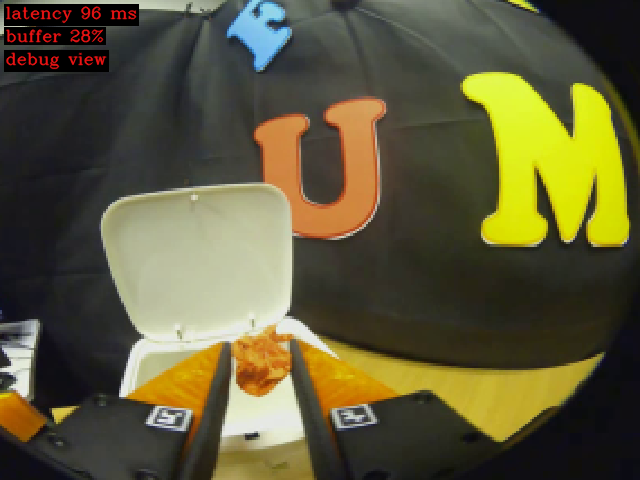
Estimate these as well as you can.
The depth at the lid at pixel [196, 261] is 0.23 metres.
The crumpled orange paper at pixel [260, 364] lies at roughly 0.12 metres from the camera.
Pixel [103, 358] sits 0.62 metres from the camera.
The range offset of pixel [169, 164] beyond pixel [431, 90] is 0.32 metres.
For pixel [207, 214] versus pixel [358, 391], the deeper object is pixel [207, 214].
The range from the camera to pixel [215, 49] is 0.61 metres.
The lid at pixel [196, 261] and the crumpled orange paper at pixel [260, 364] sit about 0.15 metres from each other.
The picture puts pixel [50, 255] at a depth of 0.50 metres.
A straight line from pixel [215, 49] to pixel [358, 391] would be 1.03 metres long.
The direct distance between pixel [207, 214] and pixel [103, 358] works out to 0.96 metres.
